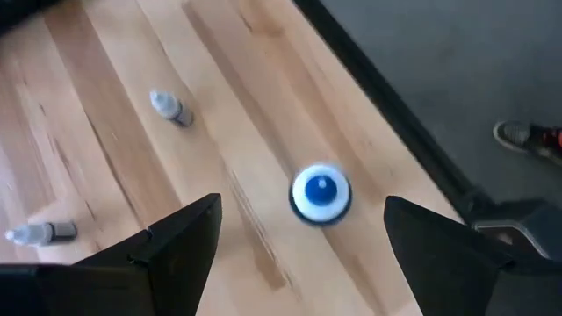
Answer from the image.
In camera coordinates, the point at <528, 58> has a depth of 104 cm.
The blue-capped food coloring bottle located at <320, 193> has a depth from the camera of 13 cm.
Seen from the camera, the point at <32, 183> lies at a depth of 26 cm.
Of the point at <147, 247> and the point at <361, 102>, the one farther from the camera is the point at <361, 102>.
